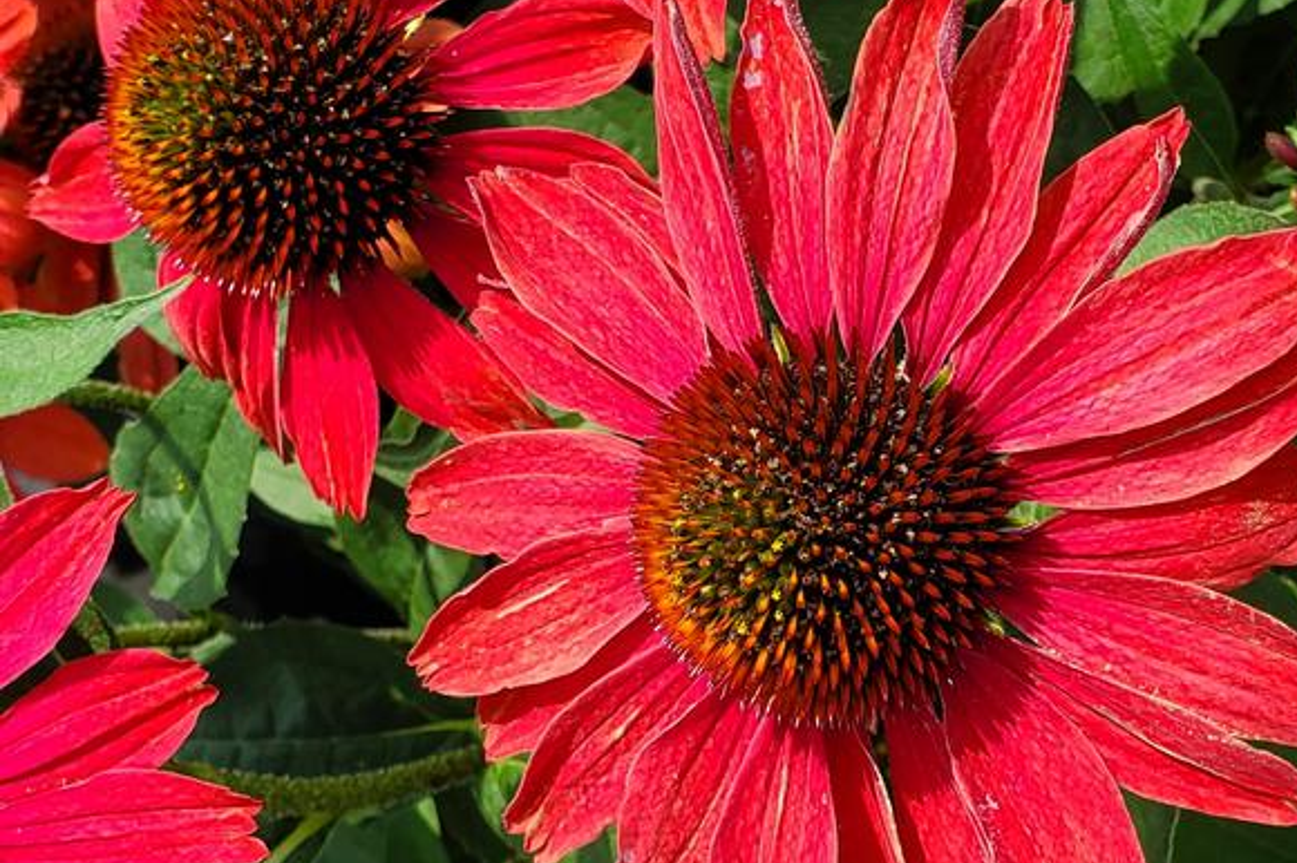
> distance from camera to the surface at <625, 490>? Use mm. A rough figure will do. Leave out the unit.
296
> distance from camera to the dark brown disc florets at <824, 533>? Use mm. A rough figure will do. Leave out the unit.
285
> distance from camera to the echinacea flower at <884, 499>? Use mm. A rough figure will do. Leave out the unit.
283
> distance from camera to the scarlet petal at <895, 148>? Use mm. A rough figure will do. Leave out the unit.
273
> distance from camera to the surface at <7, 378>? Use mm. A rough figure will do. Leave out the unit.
281
